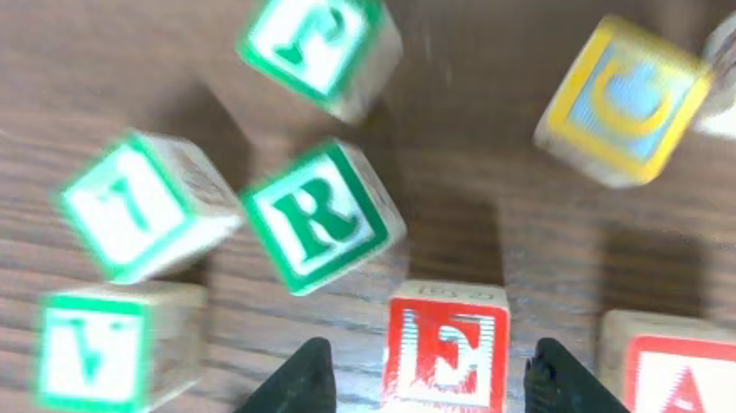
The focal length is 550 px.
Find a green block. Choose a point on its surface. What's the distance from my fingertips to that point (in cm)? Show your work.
Where the fingertips would meet: pixel (419, 370), depth ≈ 9.5 cm
Green block: pixel (323, 213), depth ≈ 13.7 cm
Forward = object depth − fingertip depth = 13.7 − 9.5 = 4.2 cm
Right of the fingertips ≈ -2.5 cm
Down from the fingertips ≈ -2.5 cm
Straight-line distance = √(forward² + right² + down²) = √(4.2² + (-2.5)² + (-2.5)²) = 5.5 cm
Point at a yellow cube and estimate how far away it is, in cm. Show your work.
Position in the image: (631, 94)
Edges: (567, 73), (680, 138)
Size in the image = √((680 − 567)² + (138 − 73)²) = 130 px
Real size ≈ 3.1 cm
Distance from the camera = focal length × real size ÷ size in the image = 550 × 3.1 ÷ 130 = 13.1 cm
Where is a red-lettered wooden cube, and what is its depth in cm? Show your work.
Position in the image: (449, 321)
Edges: (386, 347), (508, 358)
Size in the image = √((508 − 386)² + (358 − 347)²) = 122 px
Real size ≈ 3.0 cm
Distance from the camera = focal length × real size ÷ size in the image = 550 × 3.0 ÷ 122 = 13.5 cm
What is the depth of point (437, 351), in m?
0.13
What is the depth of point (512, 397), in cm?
16.0
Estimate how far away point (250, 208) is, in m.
0.14
